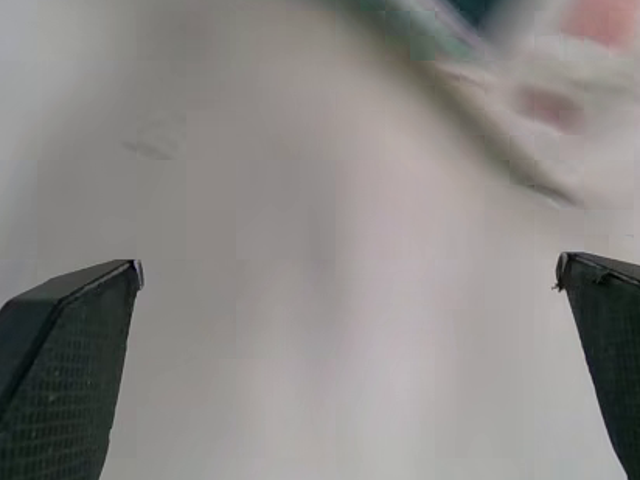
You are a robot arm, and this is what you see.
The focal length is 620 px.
the surface at x=600, y=320 distance from lens (metres): 0.091
the surface at x=93, y=280 distance to camera (metres): 0.085
the surface at x=615, y=339 observed depth (metres): 0.086
the surface at x=103, y=441 to the surface at x=634, y=427 dist (metres): 0.071
direct distance the surface at x=73, y=375–the surface at x=600, y=320 (metres): 0.074
the surface at x=10, y=333 ↔ the surface at x=93, y=280 distance (metres): 0.017
